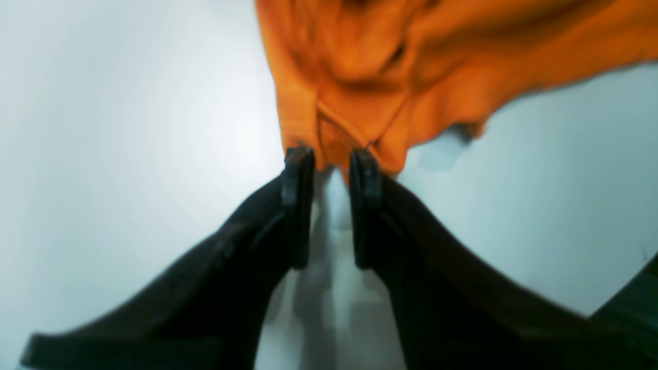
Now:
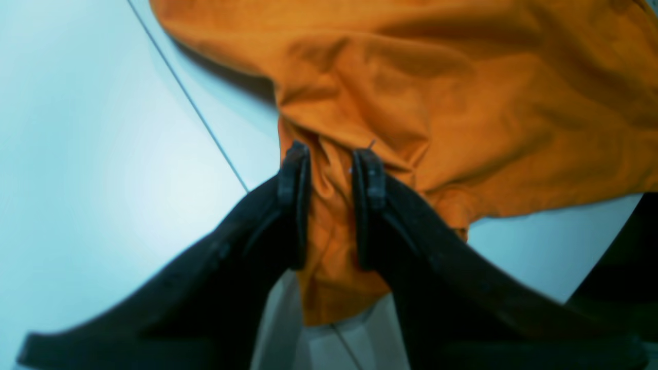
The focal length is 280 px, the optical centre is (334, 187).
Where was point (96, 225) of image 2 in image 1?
[194, 140]
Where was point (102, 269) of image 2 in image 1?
[202, 180]
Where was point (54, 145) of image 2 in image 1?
[151, 59]
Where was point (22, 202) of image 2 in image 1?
[130, 115]
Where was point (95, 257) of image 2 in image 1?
[195, 169]
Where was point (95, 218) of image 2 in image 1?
[193, 133]
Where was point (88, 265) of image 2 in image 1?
[190, 177]
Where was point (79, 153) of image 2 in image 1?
[173, 68]
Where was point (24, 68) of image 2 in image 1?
out of view
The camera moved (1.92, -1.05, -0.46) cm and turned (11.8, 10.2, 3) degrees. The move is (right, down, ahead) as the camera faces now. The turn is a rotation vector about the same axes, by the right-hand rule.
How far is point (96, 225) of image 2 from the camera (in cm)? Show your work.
Same point in image 1: (194, 140)
Lens distortion: small
Corrected for the turn = (194, 140) rotated by (-11.8, -10.2, -3) degrees = (126, 206)
Disparity in x = 126 - 96 = 30 px
Pixels from centre = 126 - 334 = -208 px
Depth = (focal length * move right - pixels from centre * move ahead) / disparity = (280 * 1.92 - (-208) * (-0.46)) / 30 = (537.6 - 95.68) / 30 = 441.92 / 30 = 14.7 cm
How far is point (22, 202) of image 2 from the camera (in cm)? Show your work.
Same point in image 1: (130, 115)
Lens distortion: too large to triangulate
Depth ~ 13.3 cm
